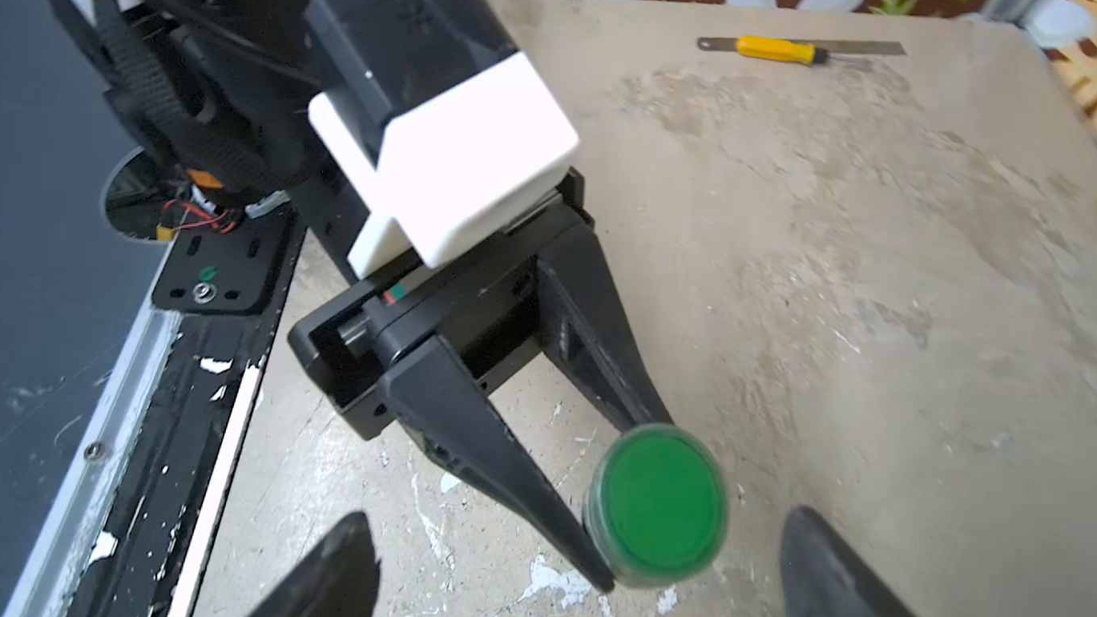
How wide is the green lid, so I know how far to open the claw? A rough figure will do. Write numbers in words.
three centimetres

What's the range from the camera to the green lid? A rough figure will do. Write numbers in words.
thirteen centimetres

